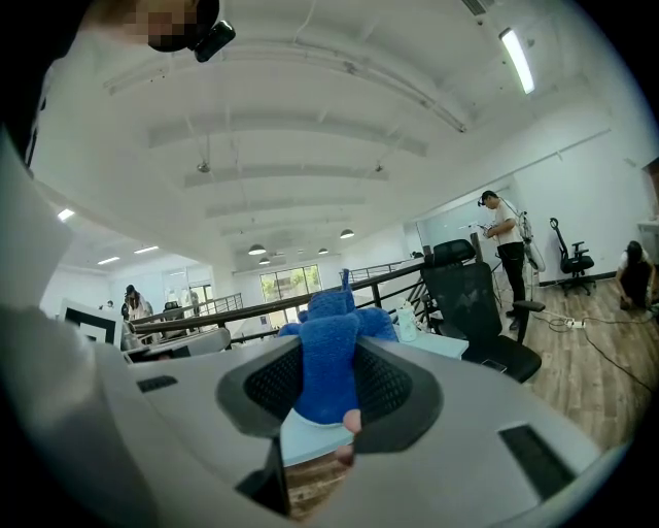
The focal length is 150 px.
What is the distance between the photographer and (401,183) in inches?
169.61

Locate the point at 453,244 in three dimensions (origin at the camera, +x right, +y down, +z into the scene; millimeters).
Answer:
(1013, -91, 1032)

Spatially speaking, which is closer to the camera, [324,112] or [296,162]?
[324,112]

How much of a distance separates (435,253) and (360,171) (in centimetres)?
401.3

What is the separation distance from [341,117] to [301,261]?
6.053 metres

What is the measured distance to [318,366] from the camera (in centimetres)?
8.6

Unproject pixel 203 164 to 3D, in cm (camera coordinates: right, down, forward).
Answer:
(-173.0, -127.7, 159.7)

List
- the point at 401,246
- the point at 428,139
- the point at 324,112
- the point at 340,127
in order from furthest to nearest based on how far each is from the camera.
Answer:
the point at 401,246
the point at 428,139
the point at 340,127
the point at 324,112

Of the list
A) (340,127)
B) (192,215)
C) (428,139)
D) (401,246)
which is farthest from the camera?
(401,246)

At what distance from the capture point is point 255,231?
559.4 cm

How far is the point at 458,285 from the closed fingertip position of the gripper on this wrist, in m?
1.327

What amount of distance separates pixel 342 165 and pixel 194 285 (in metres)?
6.329

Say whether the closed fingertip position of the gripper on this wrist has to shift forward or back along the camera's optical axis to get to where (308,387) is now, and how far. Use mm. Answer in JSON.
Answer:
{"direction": "back", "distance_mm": 21}

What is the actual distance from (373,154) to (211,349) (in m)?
4.504

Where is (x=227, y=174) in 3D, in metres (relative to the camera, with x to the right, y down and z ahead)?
(-2.319, -1.878, 2.930)

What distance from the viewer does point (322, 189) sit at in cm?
462.5

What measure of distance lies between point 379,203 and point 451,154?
291.9 centimetres

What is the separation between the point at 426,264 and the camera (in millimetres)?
1679

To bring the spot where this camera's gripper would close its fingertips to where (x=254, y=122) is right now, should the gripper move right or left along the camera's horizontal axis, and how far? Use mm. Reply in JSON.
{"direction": "left", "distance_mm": 1146}

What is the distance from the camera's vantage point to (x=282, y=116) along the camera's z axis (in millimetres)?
1954

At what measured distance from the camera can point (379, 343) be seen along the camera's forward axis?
8.1 cm

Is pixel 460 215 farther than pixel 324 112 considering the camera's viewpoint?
Yes

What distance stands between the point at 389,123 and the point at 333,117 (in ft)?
3.930

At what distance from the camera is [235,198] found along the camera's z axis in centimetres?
385.5

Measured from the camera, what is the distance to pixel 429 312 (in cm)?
136.6

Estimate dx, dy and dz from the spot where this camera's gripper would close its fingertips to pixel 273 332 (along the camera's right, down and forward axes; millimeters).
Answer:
(-433, 567, 1028)

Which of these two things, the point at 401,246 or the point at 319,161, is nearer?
the point at 319,161
